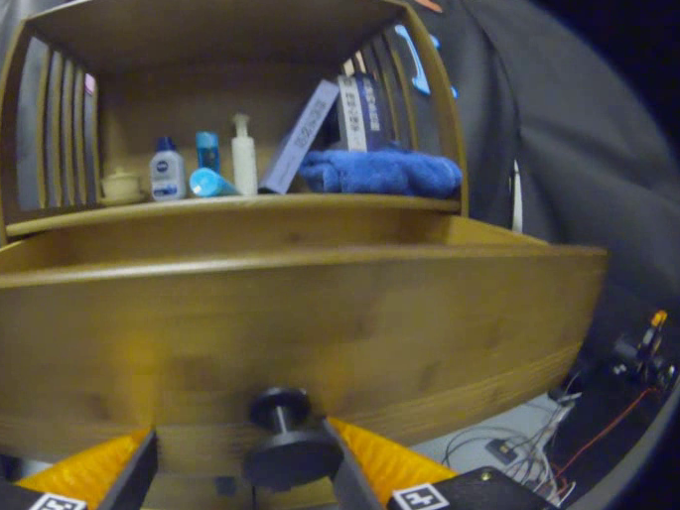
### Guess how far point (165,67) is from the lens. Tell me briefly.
About 51.8 cm.

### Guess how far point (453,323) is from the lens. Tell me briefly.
About 14.2 cm.

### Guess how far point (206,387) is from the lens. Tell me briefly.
About 10.8 cm.

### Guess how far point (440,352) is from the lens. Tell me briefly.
About 14.5 cm.

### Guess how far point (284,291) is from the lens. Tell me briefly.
About 10.7 cm.

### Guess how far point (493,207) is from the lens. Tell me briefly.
About 95.5 cm.

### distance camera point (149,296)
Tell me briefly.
9.1 cm.

